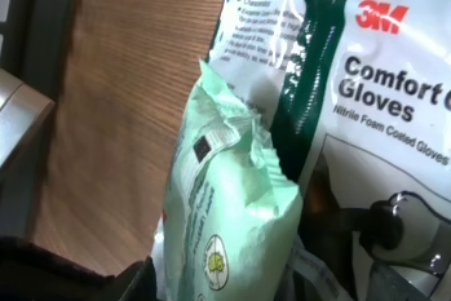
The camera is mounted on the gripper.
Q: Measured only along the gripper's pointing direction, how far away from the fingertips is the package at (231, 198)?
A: 1.6 cm.
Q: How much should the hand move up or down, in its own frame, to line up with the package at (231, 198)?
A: Up 1.2 cm.
